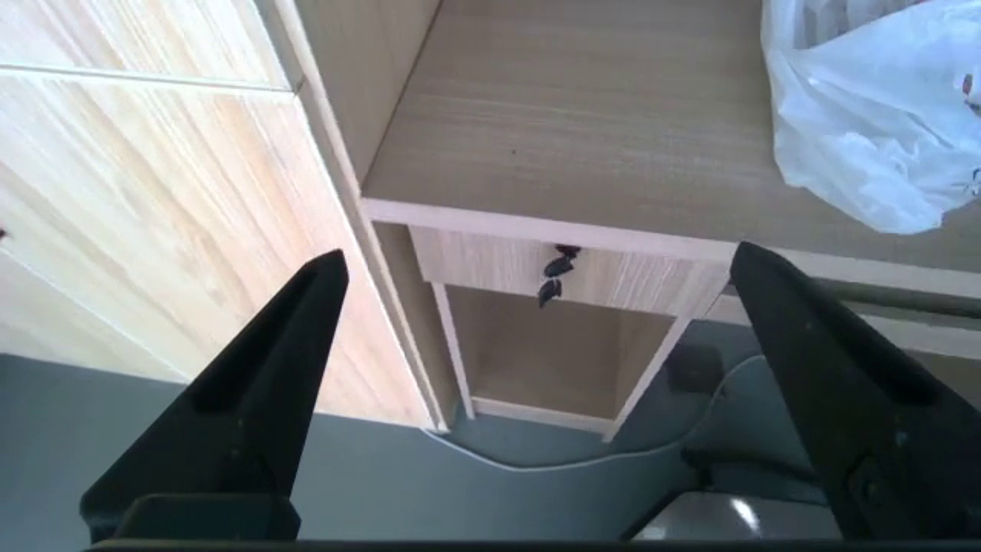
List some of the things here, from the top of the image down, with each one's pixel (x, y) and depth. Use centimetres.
1. white plastic bag: [877, 111]; 34.7 cm
2. light wood cabinet: [164, 166]; 38.1 cm
3. light wood cabinet: [575, 184]; 40.7 cm
4. wooden drawer cabinet: [656, 284]; 46.5 cm

